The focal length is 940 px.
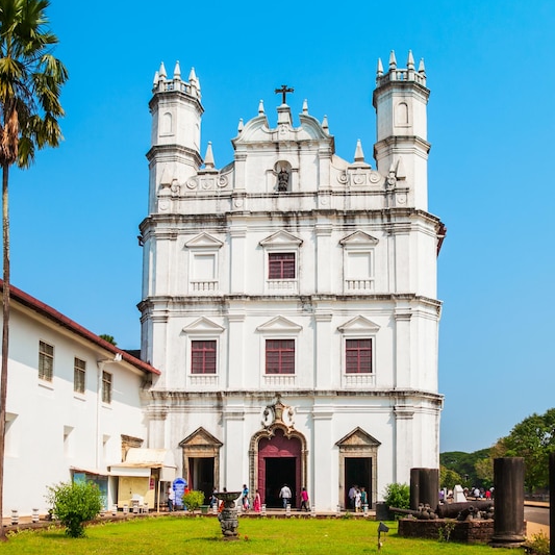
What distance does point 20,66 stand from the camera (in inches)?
867

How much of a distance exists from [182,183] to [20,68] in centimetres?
2131

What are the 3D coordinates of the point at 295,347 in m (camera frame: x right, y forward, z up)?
(0.77, 40.95, -3.03)

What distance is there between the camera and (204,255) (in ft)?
138

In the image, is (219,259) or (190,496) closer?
(190,496)

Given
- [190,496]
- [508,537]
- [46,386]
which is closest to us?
[508,537]

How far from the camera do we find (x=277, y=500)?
1638 inches

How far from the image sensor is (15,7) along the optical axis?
21601 millimetres

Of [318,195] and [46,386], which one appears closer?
[46,386]

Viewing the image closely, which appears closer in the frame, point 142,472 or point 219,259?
point 142,472

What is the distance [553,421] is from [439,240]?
1576 inches

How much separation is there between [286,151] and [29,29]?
21762mm

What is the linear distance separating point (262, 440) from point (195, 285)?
747 centimetres

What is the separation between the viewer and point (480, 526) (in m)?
21.9

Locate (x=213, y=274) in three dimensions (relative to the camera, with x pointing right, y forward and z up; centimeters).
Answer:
(-283, 4204, 14)

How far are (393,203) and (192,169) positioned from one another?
379 inches

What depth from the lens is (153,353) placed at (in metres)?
41.5

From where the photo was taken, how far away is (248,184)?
42652 millimetres

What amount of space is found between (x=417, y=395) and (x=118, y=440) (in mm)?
12508

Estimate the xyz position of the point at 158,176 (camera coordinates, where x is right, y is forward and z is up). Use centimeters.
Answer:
(-549, 4358, 467)

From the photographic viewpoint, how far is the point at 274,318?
41086 millimetres

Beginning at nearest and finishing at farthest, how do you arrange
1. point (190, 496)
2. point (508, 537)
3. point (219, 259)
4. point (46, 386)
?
point (508, 537) → point (46, 386) → point (190, 496) → point (219, 259)

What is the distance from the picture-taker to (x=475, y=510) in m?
22.6
